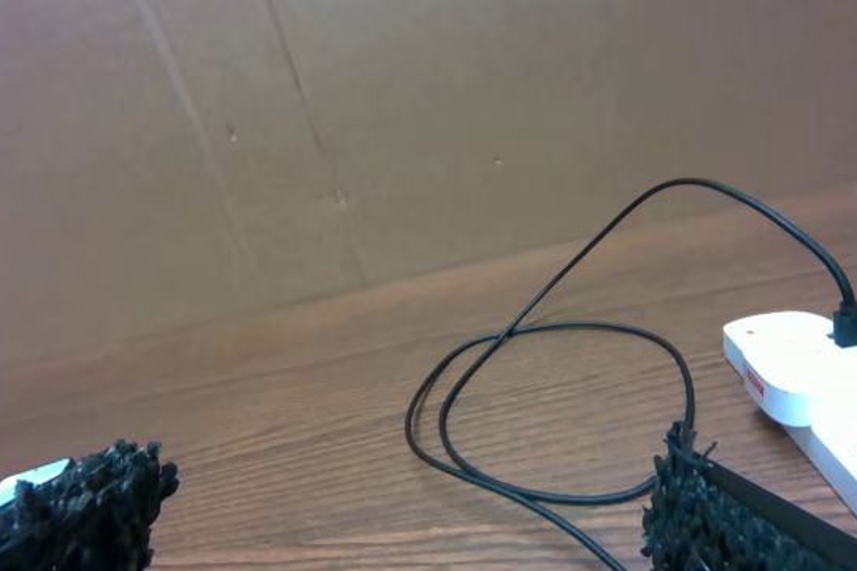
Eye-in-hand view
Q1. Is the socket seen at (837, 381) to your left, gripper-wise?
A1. no

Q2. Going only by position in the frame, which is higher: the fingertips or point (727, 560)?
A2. the fingertips

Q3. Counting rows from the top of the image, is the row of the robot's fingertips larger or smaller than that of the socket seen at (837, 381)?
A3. larger

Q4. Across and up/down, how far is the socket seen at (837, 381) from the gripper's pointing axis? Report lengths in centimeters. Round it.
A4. 21 to the right, then 8 down

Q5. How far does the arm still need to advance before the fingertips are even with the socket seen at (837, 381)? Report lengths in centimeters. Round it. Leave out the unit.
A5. 14

